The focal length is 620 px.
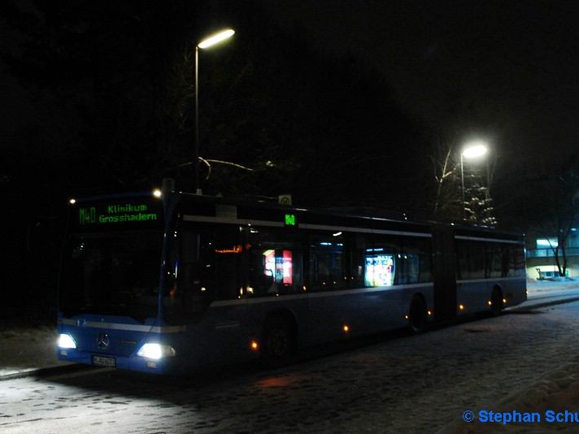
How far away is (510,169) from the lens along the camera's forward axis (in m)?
50.1

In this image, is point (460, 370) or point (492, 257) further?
point (492, 257)

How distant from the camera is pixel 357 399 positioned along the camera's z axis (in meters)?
8.65

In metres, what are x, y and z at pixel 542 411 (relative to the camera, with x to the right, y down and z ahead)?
(2.68, 2.06, 6.66)

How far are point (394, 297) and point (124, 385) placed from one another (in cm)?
763

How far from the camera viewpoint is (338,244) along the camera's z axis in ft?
44.1

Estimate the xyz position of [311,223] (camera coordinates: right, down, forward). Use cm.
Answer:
(43, 12, 1252)

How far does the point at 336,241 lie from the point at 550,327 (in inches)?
300

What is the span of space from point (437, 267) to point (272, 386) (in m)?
9.26

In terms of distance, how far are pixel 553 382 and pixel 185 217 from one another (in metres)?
5.60

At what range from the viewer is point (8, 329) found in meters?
15.9

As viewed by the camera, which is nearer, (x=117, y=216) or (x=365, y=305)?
(x=117, y=216)

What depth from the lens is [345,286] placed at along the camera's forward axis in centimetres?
1350

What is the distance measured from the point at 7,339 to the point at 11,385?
484 centimetres

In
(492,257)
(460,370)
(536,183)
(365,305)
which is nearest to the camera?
(460,370)

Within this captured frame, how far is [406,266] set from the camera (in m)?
16.3

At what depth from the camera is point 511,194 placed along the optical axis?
56701 mm

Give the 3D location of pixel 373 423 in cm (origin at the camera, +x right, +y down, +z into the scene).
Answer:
(98, 241, 732)

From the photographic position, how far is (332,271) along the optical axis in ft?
43.0

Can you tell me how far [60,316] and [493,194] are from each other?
4564 cm

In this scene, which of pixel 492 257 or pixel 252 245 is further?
pixel 492 257

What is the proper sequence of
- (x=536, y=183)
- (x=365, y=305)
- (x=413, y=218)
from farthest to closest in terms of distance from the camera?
(x=536, y=183), (x=413, y=218), (x=365, y=305)

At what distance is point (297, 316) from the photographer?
11878mm
